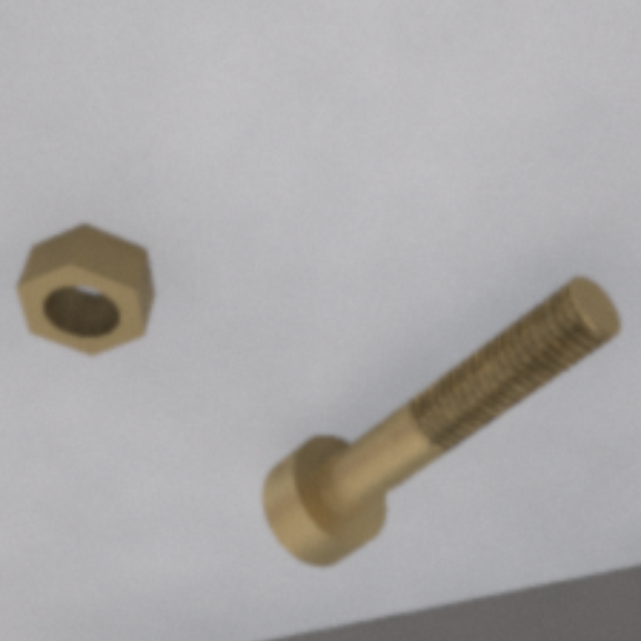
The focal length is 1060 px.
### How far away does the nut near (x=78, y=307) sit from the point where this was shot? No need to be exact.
about 12 cm

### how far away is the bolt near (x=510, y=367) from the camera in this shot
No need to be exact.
about 12 cm

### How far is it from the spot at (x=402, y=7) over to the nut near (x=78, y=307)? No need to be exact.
about 5 cm

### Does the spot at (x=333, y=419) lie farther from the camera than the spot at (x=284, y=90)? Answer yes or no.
yes

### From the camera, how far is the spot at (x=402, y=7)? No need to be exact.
about 10 cm

